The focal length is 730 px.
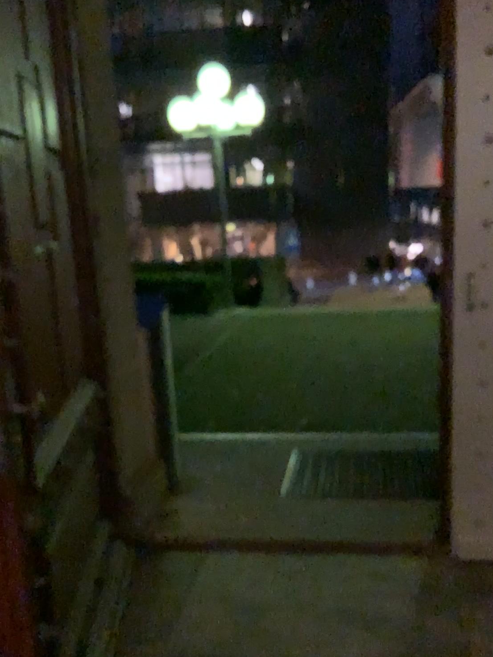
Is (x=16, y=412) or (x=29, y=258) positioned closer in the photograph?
(x=16, y=412)

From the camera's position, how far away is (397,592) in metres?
2.71

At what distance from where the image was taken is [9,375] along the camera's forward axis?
1.74 metres

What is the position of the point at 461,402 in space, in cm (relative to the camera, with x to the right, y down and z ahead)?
(86, 29, 286)

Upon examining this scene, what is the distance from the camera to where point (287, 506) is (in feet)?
11.7

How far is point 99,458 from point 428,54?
2135mm

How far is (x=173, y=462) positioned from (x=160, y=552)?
1199 millimetres

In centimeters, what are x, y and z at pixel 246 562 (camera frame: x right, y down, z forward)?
(0, 99, 302)

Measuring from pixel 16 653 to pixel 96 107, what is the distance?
7.37 ft

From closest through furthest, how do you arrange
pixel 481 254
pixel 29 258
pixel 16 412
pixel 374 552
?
pixel 16 412 → pixel 29 258 → pixel 481 254 → pixel 374 552

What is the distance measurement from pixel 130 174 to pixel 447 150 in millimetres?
1554

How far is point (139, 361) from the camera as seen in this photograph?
11.9ft

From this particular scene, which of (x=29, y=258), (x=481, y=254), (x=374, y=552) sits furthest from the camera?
(x=374, y=552)

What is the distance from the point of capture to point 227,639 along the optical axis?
8.18 feet

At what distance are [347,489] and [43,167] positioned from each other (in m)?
2.33

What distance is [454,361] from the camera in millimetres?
2872

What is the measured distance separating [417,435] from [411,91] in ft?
7.54

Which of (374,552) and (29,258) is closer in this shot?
(29,258)

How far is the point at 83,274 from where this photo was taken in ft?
9.33

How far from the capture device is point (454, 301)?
2.83 metres

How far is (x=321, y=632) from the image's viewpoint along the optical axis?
8.19 ft

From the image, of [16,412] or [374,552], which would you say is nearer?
[16,412]

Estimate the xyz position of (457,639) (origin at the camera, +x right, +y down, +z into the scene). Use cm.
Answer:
(72, 105, 240)
